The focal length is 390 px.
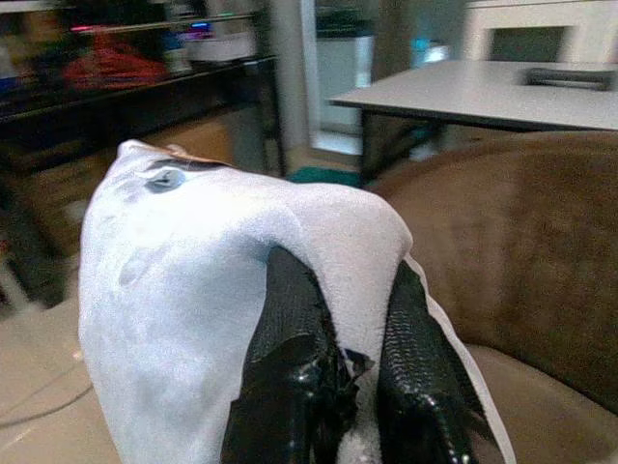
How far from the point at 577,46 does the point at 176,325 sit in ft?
4.657

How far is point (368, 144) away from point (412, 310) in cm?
97.1

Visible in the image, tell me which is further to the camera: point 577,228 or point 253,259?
point 577,228

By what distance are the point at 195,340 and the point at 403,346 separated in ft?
0.229

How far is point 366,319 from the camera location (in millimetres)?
64

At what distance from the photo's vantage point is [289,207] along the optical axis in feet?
0.290

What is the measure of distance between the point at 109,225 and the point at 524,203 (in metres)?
0.624

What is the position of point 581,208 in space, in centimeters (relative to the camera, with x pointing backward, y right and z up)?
(-58.3, 40.4, 3.3)

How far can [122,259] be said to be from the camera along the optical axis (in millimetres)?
150

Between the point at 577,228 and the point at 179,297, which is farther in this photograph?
the point at 577,228

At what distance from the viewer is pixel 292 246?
80 mm

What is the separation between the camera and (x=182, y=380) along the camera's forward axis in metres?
0.110

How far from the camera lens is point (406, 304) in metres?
0.068

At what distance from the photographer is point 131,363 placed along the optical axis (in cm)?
12.8

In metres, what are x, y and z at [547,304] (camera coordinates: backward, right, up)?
(-0.613, 0.370, -0.116)

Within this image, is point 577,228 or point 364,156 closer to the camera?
point 577,228

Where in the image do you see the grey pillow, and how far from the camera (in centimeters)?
[204, 280], 10.9 centimeters

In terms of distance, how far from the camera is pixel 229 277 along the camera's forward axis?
0.342ft
